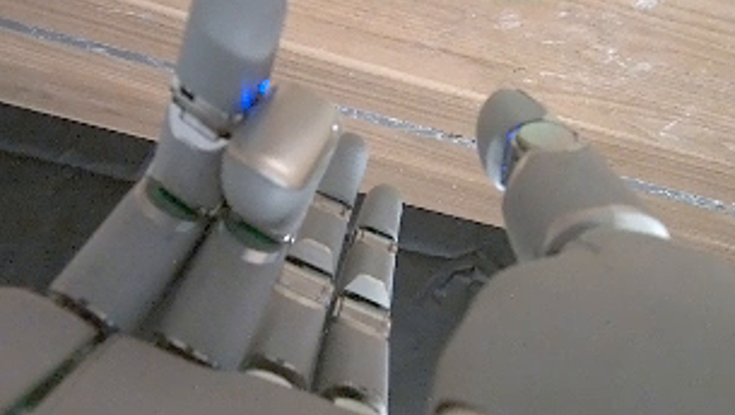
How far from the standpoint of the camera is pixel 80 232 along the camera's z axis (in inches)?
22.90

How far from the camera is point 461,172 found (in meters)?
0.49

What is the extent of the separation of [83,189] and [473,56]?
48.6 centimetres

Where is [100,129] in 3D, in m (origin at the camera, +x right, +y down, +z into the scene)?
(-0.306, -0.082, 0.593)

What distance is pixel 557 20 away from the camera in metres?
0.25

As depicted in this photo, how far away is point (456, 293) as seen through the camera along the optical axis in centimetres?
66.2

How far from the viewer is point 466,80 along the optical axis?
31.8 centimetres

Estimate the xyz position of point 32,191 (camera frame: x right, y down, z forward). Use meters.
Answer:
(-0.381, -0.016, 0.579)

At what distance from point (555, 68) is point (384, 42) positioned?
87 mm

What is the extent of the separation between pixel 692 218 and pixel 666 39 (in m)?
0.29

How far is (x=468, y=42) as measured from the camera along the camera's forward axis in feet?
0.91

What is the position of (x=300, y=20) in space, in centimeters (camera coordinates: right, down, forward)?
(-3.7, -9.0, 28.6)

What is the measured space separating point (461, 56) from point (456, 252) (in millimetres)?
401

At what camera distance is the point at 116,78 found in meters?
0.42

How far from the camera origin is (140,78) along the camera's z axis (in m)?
0.41

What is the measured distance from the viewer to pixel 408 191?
599 mm
